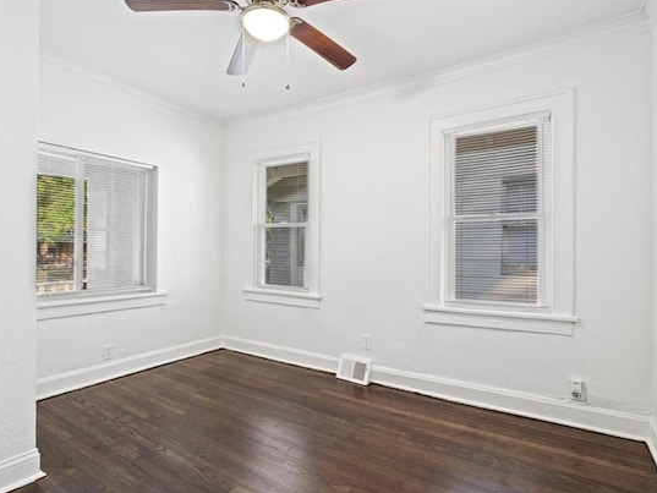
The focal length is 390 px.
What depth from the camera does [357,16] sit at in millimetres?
2583

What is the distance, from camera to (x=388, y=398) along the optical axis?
327 cm

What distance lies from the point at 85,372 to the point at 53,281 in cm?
84

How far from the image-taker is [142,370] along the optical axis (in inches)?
153

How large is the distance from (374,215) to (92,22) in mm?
2600

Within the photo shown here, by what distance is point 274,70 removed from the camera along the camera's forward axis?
338 centimetres

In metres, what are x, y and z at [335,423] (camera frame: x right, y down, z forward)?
(0.05, 1.26, 2.77)

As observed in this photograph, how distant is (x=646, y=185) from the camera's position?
8.44 feet

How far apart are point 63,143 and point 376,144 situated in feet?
8.92

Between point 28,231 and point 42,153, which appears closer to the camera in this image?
point 28,231

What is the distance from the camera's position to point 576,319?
2773mm

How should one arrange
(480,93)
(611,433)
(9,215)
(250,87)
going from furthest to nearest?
(250,87), (480,93), (611,433), (9,215)

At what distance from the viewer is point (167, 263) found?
419cm

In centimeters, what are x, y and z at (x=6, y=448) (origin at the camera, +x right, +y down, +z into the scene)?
(-165, 103, 199)

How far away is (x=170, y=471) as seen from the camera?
7.06 feet

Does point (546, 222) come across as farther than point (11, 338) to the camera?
Yes

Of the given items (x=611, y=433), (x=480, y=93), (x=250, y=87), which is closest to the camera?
(x=611, y=433)

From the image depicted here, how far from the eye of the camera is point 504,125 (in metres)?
3.11

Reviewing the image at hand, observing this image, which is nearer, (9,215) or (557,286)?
(9,215)

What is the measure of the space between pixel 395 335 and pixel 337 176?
1639 millimetres

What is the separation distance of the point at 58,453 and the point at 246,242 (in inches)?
107

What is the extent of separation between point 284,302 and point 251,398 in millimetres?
1234

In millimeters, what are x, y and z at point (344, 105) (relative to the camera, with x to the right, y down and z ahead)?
(157, -1391, 3876)
